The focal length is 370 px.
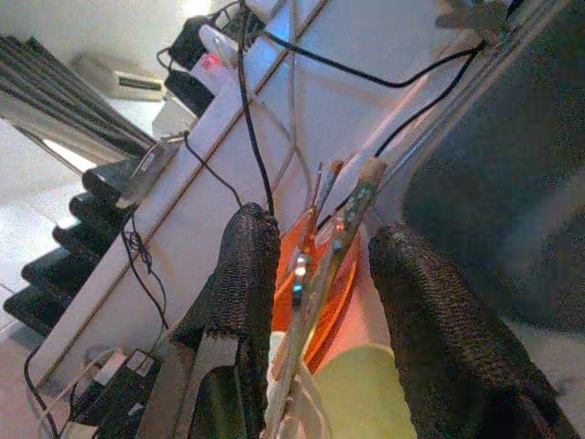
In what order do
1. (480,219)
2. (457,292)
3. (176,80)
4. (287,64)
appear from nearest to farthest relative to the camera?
1. (457,292)
2. (480,219)
3. (287,64)
4. (176,80)

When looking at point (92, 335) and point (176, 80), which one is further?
point (92, 335)

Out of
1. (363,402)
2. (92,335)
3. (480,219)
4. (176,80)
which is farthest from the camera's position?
(92,335)

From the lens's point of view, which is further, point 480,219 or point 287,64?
point 287,64

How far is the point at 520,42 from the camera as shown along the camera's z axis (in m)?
0.394

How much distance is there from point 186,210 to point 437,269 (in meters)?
0.515

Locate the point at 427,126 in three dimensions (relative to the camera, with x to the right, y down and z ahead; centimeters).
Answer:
(16.3, -11.9, 45.9)

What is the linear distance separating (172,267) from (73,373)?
0.313 meters

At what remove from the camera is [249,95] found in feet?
1.566

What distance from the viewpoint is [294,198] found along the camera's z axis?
536 millimetres

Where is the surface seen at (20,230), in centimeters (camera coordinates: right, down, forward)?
(-68.6, 1.8, 91.3)

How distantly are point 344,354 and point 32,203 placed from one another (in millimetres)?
1101

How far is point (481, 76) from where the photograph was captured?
416 millimetres

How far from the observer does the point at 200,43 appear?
52.3 cm

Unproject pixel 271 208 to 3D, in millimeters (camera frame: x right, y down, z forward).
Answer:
(-31, -17, 481)

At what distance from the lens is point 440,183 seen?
40.7cm

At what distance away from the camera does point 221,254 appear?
84 millimetres

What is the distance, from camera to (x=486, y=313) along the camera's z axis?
6.5cm

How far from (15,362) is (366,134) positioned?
0.738 metres

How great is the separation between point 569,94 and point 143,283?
62.4cm

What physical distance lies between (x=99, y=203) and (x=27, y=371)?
0.318 metres

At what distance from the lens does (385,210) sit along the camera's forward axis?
0.398 m

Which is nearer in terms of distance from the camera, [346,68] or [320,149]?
[346,68]
